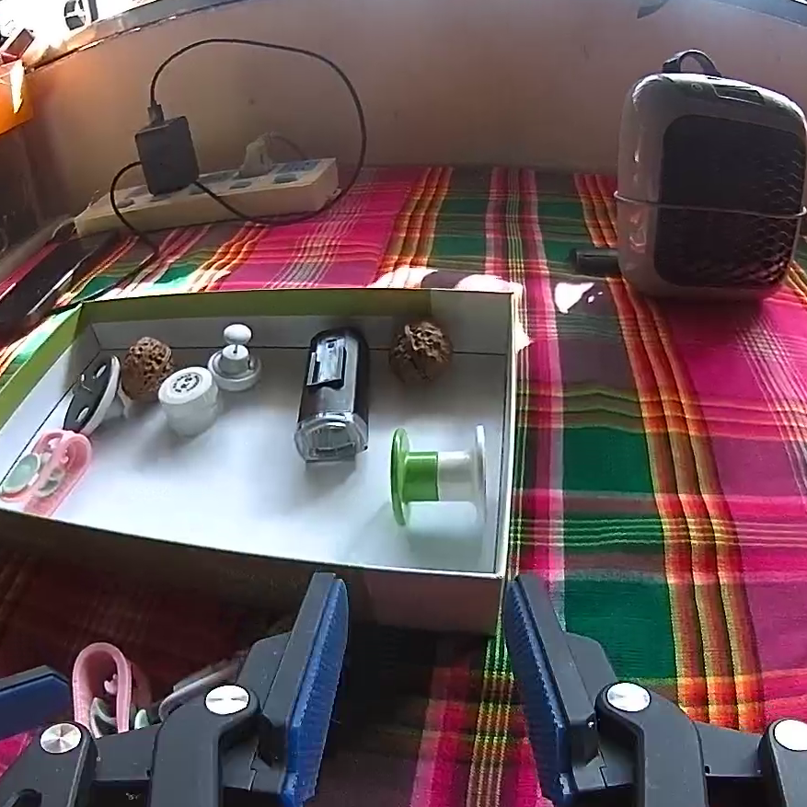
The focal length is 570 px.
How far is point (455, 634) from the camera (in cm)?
16.8
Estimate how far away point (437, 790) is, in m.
0.136
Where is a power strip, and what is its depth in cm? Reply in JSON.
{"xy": [298, 186], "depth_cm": 41.1}
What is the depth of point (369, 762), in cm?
14.3
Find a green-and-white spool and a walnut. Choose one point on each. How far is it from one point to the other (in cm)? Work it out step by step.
Green-and-white spool: at (421, 477), depth ≈ 18.3 cm
Walnut: at (421, 352), depth ≈ 23.8 cm
Gap across the image ≈ 5.0 cm
Depth gap = 23.8 - 18.3 = 5.5 cm
Distance = √(gap across the image² + depth gap²) = √(5.0² + 5.5²) = 7.4 cm
